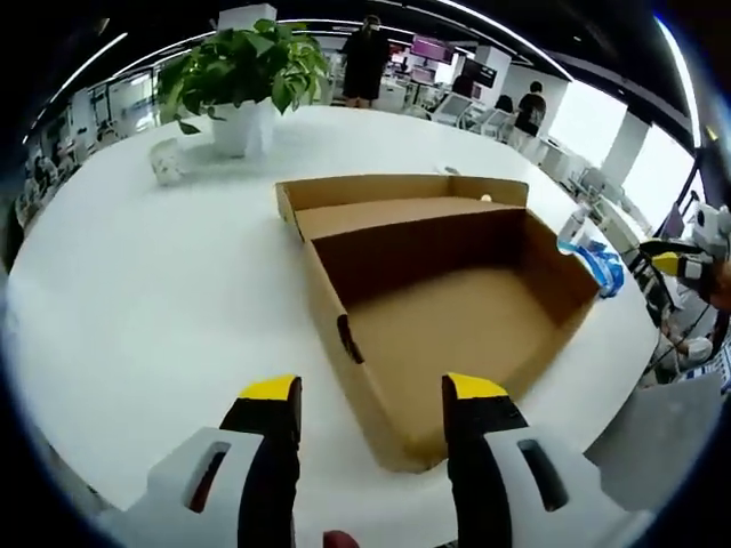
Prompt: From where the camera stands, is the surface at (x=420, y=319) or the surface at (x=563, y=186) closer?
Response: the surface at (x=420, y=319)

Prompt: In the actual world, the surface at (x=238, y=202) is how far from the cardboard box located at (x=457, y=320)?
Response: 34.1 cm

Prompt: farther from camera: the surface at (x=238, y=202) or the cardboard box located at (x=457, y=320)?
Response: the surface at (x=238, y=202)

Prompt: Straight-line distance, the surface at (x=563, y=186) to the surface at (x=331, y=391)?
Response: 516.3 cm

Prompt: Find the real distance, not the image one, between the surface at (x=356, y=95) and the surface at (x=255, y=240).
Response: 268.3 cm

